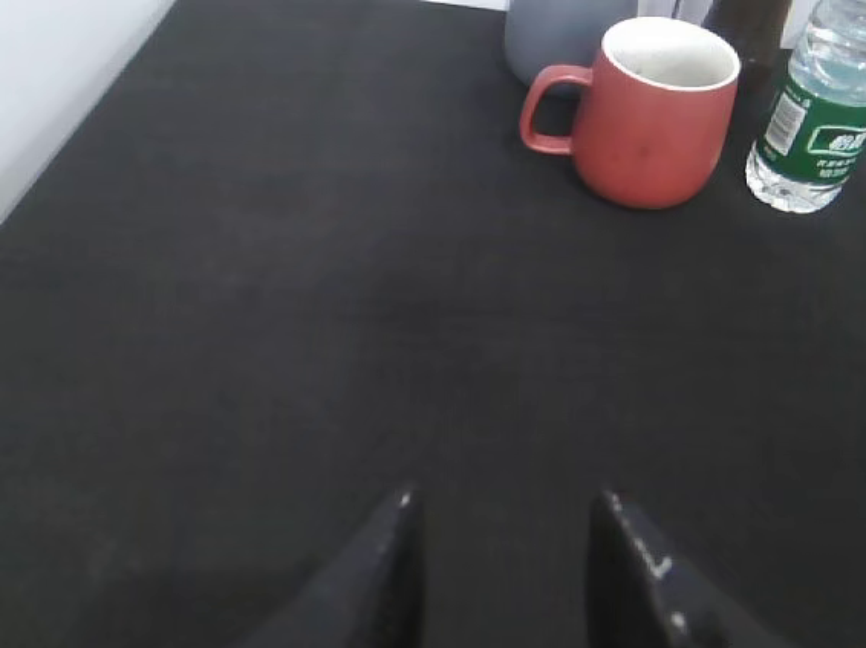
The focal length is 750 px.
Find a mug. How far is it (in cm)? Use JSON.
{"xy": [644, 145], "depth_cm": 41.3}
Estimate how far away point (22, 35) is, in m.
0.498
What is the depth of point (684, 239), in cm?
44.1
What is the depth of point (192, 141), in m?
0.462
